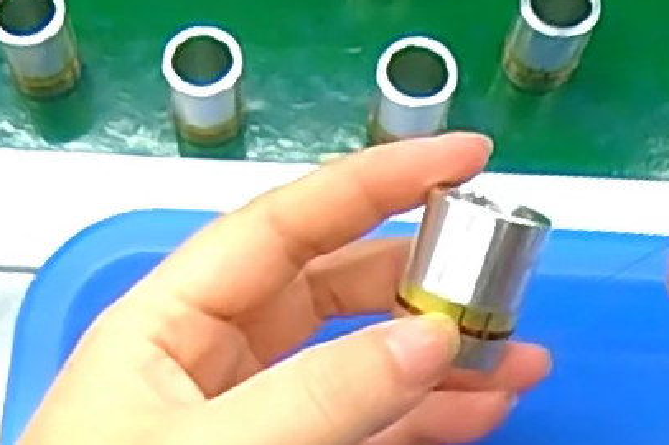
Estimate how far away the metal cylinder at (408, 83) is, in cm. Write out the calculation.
Edge pixels: (413, 35), (413, 138)
True size ≈ 3.1 cm
Apparent size = 138 − 35 = 103 px
Focal length ≈ 1020 px
Depth = focal length × true size / apparent size = 1020 × 3.1 / 103 = 30.7 cm
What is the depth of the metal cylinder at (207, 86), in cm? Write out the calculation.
Edge pixels: (202, 25), (202, 146)
True size ≈ 3.7 cm
Apparent size = 146 − 25 = 121 px
Depth = focal length × true size / apparent size = 1020 × 3.7 / 121 = 31.2 cm
